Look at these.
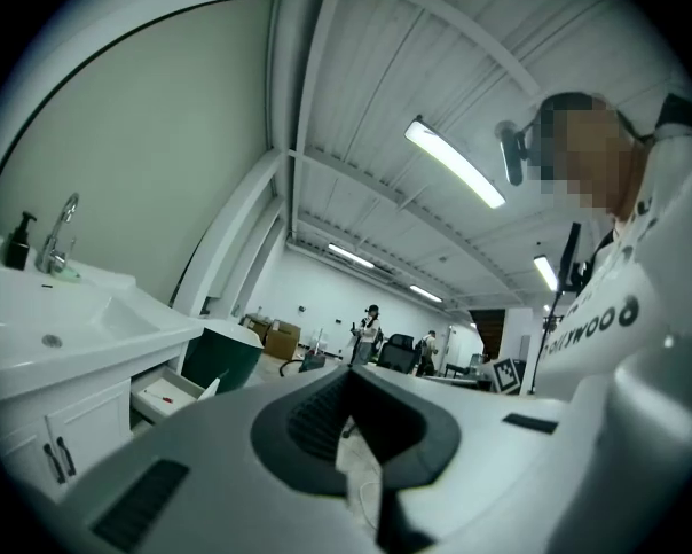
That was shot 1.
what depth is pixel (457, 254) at 2.62 m.
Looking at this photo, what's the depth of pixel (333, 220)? 3.09 m.
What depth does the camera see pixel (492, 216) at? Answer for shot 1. 1.74 m.
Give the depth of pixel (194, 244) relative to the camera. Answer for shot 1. 1.20 m.
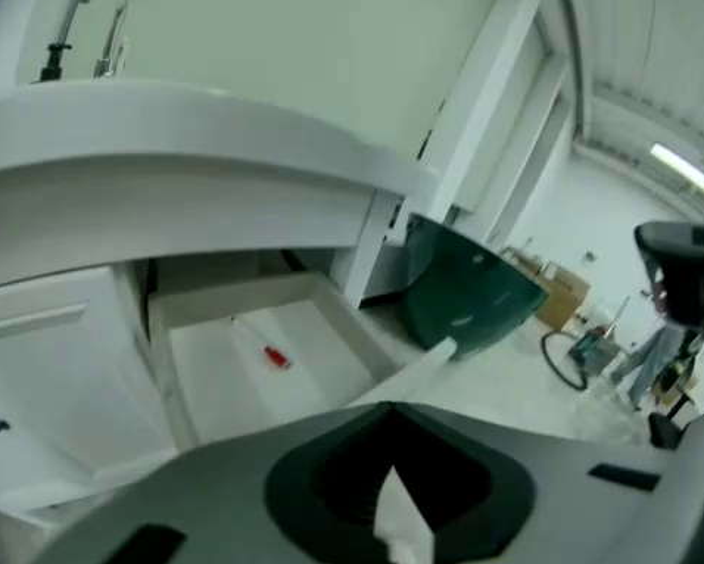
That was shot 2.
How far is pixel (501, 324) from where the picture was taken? 0.70 m.
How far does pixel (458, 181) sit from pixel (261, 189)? 1.27 m.
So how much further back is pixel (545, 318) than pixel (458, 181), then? 0.56 m.
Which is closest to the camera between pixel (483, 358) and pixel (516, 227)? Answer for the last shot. Pixel (483, 358).
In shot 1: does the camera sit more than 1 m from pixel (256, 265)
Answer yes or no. Yes.
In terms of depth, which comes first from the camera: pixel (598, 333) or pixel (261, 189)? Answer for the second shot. Pixel (261, 189).
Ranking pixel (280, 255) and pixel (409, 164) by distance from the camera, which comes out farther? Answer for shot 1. Pixel (280, 255).
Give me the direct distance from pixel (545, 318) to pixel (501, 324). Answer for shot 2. 1.72 m.
